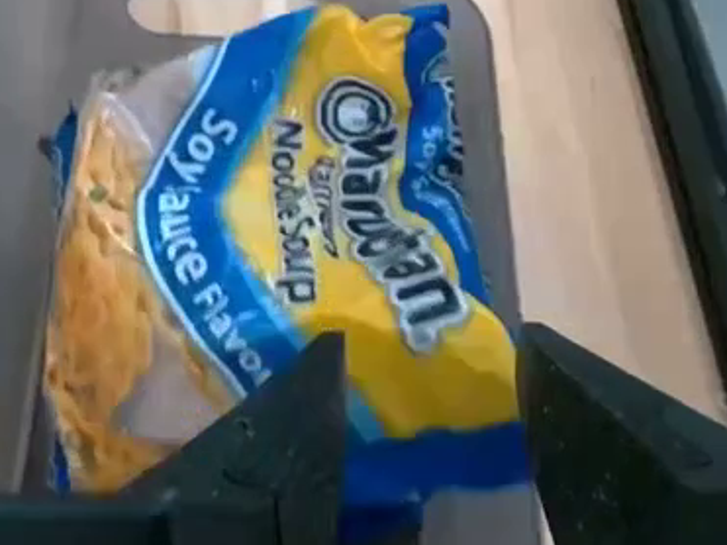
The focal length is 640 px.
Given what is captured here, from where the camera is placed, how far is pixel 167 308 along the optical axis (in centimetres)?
13.4

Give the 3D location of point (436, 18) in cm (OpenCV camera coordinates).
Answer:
(1.9, -6.5, 16.2)

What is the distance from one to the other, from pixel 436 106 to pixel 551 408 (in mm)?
86

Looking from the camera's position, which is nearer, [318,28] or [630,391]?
[630,391]

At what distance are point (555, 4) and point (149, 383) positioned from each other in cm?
23.3

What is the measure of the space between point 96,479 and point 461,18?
219mm

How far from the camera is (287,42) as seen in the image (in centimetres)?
15.7

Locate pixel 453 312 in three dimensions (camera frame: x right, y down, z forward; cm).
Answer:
(1.8, 0.8, 12.5)

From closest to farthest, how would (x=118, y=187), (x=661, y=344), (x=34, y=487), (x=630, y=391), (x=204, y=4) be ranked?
(x=630, y=391)
(x=118, y=187)
(x=34, y=487)
(x=661, y=344)
(x=204, y=4)

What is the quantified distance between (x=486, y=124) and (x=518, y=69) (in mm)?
32

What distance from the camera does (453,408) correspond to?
0.417 ft

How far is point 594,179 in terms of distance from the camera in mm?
247

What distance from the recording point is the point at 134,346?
137 millimetres

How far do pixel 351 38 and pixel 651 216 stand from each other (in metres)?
0.15

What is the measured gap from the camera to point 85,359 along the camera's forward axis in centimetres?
14.3

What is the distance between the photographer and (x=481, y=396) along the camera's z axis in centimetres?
12.6

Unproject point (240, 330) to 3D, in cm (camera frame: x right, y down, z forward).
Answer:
(-2.5, 1.2, 13.0)

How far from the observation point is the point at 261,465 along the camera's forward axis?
6.3 cm

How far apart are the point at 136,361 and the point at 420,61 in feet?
0.32

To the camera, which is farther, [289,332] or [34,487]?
[34,487]

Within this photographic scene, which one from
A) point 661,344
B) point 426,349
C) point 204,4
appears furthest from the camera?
point 204,4

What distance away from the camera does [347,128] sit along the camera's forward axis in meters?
0.15

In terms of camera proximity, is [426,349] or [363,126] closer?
[426,349]
